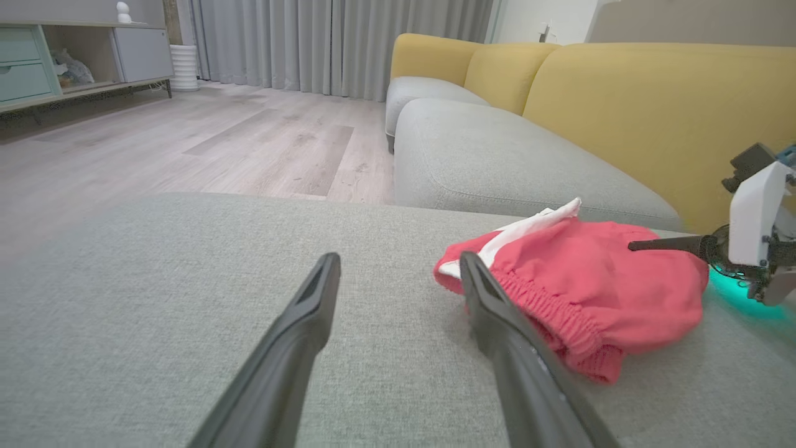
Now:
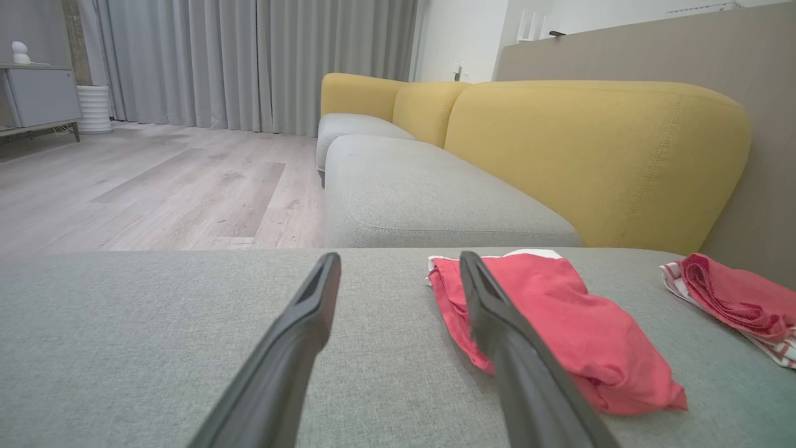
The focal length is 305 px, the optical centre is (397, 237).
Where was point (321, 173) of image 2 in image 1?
[389, 138]
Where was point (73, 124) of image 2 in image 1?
[166, 81]
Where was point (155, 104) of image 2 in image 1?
[236, 65]
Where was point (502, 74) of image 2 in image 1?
[597, 35]
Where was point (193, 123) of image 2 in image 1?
[268, 84]
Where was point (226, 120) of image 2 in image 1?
[298, 82]
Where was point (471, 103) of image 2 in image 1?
[561, 67]
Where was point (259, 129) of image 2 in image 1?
[328, 92]
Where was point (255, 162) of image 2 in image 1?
[326, 124]
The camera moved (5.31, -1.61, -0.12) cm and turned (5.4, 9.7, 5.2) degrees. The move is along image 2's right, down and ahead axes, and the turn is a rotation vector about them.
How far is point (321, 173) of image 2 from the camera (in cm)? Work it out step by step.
Match in image 1: (389, 138)
Lens distortion: small
Corrected for the turn = (389, 138) rotated by (-5.4, -9.7, -5.2) degrees = (330, 171)
Disparity in x = 330 − 321 = 9 px, too small to triangulate
Estimated depth ≈ 177.1 cm
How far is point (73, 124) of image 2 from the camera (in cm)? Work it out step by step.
Match in image 1: (166, 81)
Lens distortion: too large to triangulate
Estimated depth ≈ 200.7 cm
